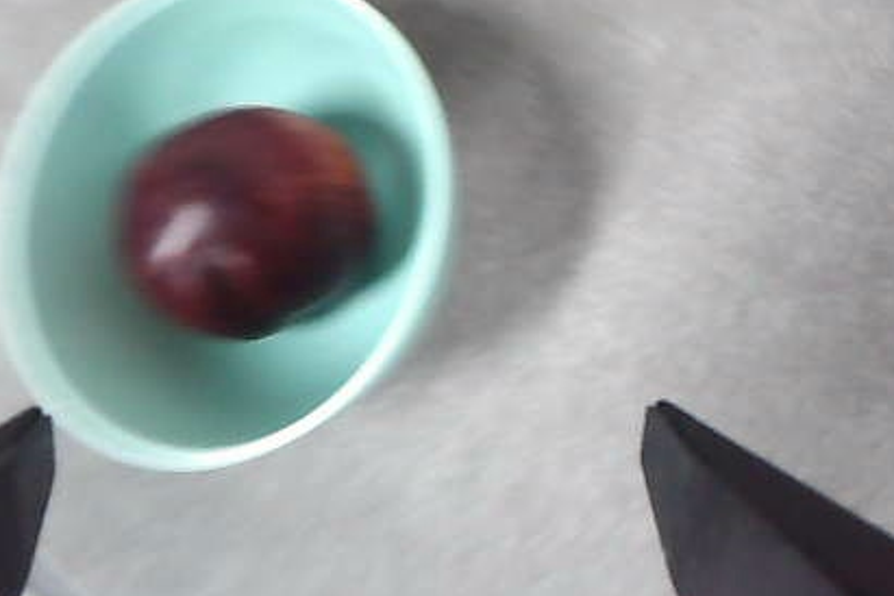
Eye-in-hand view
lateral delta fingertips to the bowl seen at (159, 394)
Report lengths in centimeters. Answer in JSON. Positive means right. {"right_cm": -5.0}
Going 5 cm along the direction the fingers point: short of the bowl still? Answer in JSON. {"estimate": true}
